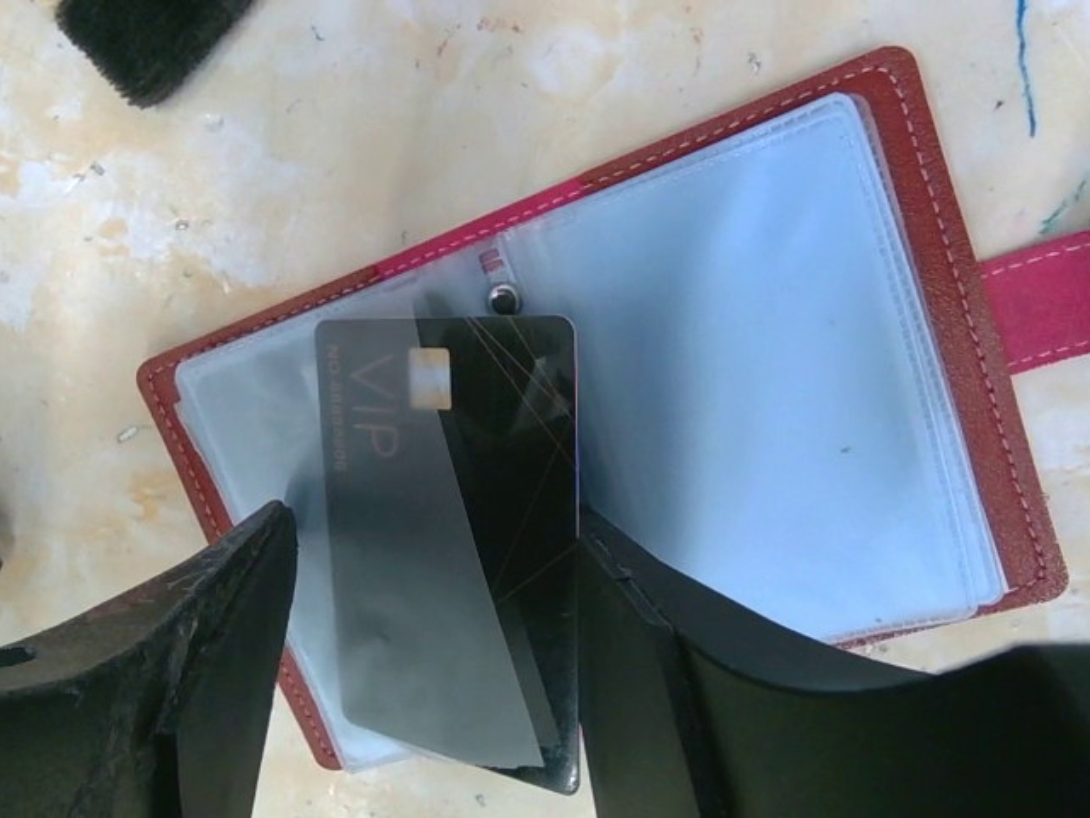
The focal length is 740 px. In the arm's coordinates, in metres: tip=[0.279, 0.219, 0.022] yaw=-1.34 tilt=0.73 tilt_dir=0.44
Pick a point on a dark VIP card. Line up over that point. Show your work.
Dark VIP card: pixel (448, 513)
Spot straight below the gripper: (428, 515)
Offset right in the picture ≈ 0.006 m
Offset up in the picture ≈ 0.003 m
Picture right, in the arm's axes = (cos(yaw), sin(yaw)) = (cos(-1.34), sin(-1.34)) = (0.229, -0.973)
Picture up, in the arm's axes = (-sin(yaw), cos(yaw)) = (0.973, 0.229)
Move = offset right · picture right + offset up · picture up = 0.006 · (0.229, -0.973) + 0.003 · (0.973, 0.229) = (0.004, -0.005) m
New position = tip + move = (0.279, 0.219) + (0.004, -0.005) = (0.283, 0.214) m
Distance to move = √(0.004² + (-0.005)²) = 0.006 m
Lined up already (within 0.02 m)? 0.006 < 0.02, so yes
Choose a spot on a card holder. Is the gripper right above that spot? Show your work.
Card holder: pixel (782, 358)
Spot straight below the gripper: (428, 515)
Offset right in the picture ≈ 0.066 m
Offset up in the picture ≈ 0.033 m
Picture right, in the arm's axes = (cos(yaw), sin(yaw)) = (cos(-1.34), sin(-1.34)) = (0.229, -0.973)
Picture up, in the arm's axes = (-sin(yaw), cos(yaw)) = (0.973, 0.229)
Move = offset right · picture right + offset up · picture up = 0.066 · (0.229, -0.973) + 0.033 · (0.973, 0.229) = (0.047, -0.057) m
New position = tip + move = (0.279, 0.219) + (0.047, -0.057) = (0.326, 0.162) m
Distance to move = √(0.047² + (-0.057)²) = 0.074 m
Lined up (within 0.02 m)? 0.074 ≥ 0.02, so no
